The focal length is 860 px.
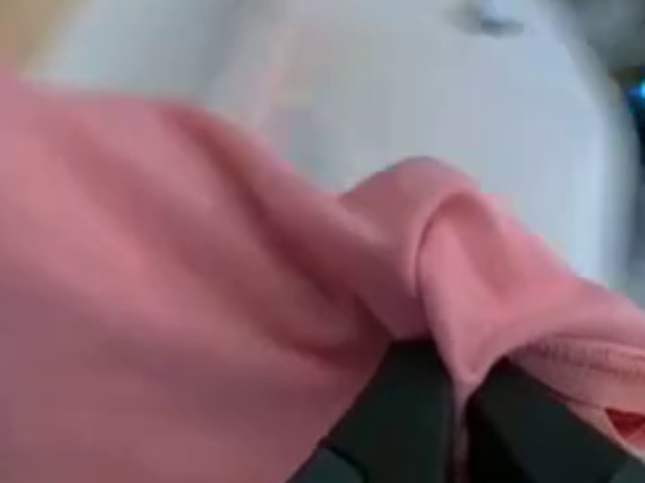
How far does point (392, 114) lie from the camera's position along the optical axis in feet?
1.92

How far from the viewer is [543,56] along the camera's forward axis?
0.52 meters

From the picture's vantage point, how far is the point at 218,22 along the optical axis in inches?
13.44

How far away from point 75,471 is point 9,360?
0.075 feet

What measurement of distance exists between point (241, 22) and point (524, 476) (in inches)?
10.92

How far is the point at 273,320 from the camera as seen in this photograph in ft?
0.43

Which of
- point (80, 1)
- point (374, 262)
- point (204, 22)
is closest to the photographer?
point (374, 262)

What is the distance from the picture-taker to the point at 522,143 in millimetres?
576

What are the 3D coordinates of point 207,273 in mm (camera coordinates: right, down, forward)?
(-18, 5, 139)

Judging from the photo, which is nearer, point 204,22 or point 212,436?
point 212,436

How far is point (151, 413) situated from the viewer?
143mm

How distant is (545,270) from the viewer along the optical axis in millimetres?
109

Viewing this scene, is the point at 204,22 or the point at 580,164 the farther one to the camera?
the point at 580,164

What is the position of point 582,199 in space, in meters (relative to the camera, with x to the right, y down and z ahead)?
(0.169, -0.027, 0.548)

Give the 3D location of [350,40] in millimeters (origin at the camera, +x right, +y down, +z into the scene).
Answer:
(18, -124, 531)

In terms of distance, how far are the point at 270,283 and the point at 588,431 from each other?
0.210ft

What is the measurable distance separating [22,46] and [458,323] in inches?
17.47

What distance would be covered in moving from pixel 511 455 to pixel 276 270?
6.5cm

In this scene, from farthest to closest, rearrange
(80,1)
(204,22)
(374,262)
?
(80,1)
(204,22)
(374,262)

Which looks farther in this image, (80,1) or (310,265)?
(80,1)

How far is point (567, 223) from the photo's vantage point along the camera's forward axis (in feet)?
1.79

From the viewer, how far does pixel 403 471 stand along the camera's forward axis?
0.07m

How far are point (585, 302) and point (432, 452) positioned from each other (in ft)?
0.14
